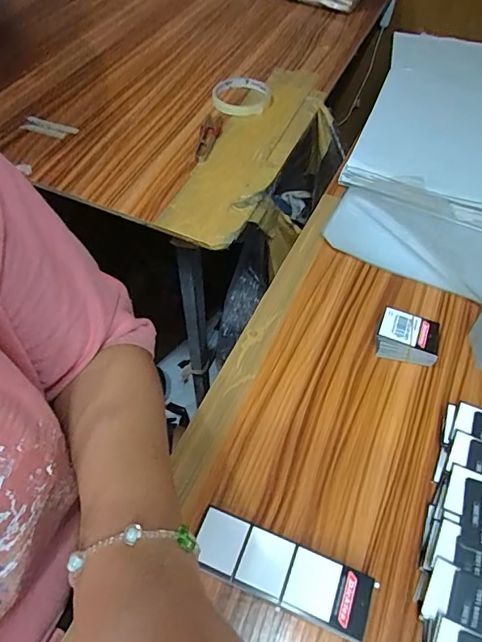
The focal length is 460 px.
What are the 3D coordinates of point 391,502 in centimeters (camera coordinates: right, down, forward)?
(11.5, 14.0, 35.1)

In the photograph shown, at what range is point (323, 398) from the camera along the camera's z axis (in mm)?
401

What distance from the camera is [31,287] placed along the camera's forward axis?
0.253 meters

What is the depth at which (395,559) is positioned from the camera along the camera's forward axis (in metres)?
0.327

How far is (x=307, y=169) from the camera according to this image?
30.51 inches

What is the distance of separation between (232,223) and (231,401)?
0.735 feet

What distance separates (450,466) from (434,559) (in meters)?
0.068

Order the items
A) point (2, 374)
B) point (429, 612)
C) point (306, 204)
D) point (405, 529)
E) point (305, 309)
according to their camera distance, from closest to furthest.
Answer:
point (2, 374) < point (429, 612) < point (405, 529) < point (305, 309) < point (306, 204)

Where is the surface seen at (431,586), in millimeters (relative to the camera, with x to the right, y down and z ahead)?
(127, 178, 306)

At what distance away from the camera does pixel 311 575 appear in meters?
0.300

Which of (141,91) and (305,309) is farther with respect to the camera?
(141,91)

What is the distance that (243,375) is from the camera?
409 millimetres

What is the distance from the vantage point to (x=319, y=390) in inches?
15.92

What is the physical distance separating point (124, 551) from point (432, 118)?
1.091m

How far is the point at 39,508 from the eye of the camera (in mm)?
248

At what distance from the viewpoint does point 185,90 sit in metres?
0.687

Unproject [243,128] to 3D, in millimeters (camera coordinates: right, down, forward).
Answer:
(4, -274, 649)

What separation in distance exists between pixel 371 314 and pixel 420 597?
9.74 inches

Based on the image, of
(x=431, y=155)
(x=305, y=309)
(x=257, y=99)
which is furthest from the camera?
(x=431, y=155)

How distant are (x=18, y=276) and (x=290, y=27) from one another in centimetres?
84.8

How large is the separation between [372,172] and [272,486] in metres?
0.386

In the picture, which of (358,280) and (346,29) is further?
(346,29)

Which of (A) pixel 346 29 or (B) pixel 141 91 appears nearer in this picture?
(B) pixel 141 91
